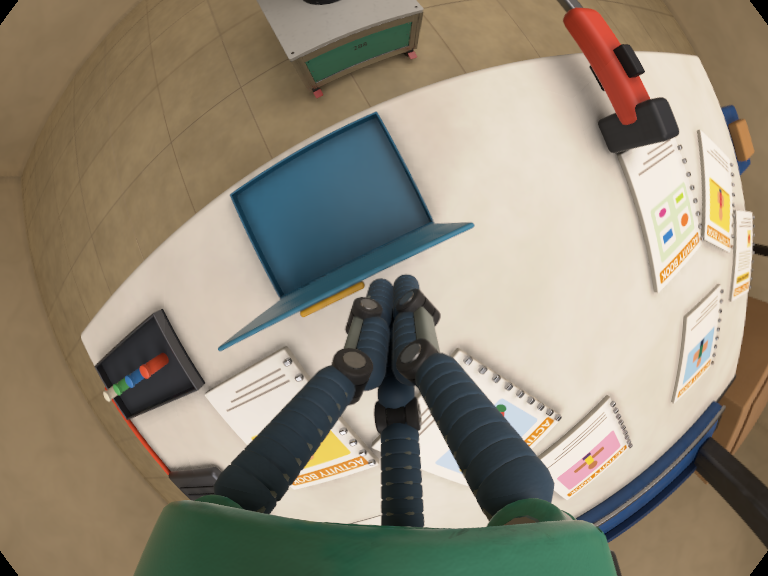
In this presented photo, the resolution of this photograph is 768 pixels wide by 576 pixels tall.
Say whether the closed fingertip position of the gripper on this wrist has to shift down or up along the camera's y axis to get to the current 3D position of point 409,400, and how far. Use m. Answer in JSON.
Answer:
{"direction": "down", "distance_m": 0.038}

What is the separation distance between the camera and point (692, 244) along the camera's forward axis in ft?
1.069

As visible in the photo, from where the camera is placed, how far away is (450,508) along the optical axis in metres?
0.468

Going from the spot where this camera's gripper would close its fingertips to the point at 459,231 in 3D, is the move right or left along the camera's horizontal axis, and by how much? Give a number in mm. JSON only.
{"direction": "right", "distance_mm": 43}

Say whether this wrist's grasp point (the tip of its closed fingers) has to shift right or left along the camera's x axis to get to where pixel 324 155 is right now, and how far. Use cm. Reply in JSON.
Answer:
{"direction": "left", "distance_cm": 8.2}

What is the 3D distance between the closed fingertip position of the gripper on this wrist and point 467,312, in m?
0.232

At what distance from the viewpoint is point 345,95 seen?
0.951m

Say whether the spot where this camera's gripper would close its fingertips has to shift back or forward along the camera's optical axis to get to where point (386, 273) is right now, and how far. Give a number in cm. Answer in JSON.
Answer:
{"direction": "forward", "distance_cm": 19.4}

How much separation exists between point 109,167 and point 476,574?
6.685 ft

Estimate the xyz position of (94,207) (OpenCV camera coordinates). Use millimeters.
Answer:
(-1807, -502, 1023)

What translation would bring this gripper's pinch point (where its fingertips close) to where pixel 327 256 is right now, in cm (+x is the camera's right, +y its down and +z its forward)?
(-7.9, -4.8, 18.5)

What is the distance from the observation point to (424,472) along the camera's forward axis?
43.8 cm

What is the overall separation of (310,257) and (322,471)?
37.5cm

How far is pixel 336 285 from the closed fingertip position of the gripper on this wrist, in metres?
0.047

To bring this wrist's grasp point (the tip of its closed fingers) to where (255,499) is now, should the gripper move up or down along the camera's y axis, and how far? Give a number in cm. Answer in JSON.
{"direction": "down", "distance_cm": 4.0}

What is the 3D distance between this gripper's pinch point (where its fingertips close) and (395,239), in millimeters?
180

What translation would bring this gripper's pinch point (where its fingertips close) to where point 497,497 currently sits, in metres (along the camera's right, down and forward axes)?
(0.014, 0.030, -0.129)

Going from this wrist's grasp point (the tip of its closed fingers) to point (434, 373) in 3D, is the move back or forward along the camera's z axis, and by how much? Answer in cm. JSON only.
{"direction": "back", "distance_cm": 8.7}

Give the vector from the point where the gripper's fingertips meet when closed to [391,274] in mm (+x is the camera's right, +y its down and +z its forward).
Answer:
(3, -25, 194)

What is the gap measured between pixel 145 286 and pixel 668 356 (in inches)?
42.86
